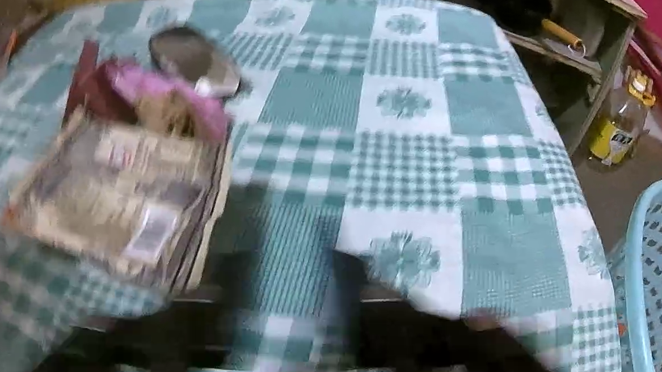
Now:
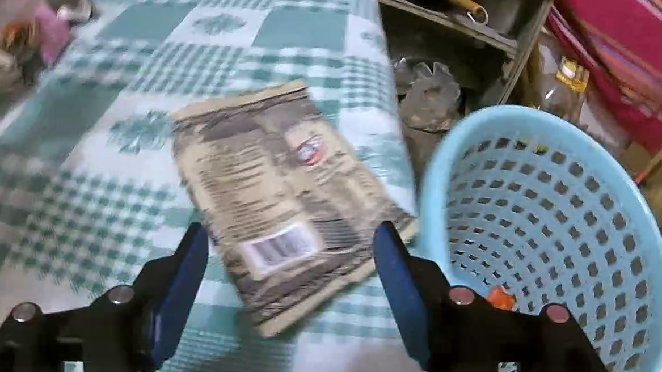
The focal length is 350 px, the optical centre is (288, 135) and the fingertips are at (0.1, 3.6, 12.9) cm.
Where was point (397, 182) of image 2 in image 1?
[605, 275]
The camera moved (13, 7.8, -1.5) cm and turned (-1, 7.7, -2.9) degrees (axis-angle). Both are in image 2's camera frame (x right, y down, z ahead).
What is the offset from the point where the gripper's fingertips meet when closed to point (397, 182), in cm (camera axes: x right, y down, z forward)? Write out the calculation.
In image 1: (605, 275)
Lens distortion: too large to triangulate
Depth by eye: about 19.5 cm
Right of the camera: about 6.3 cm
Down from the camera: about 2.7 cm
Offset = (right, down, depth) - fingertips = (6.3, 2.7, 19.5) - (0.1, 3.6, 12.9) = (6.2, -0.9, 6.6) cm
Between the fingers? no
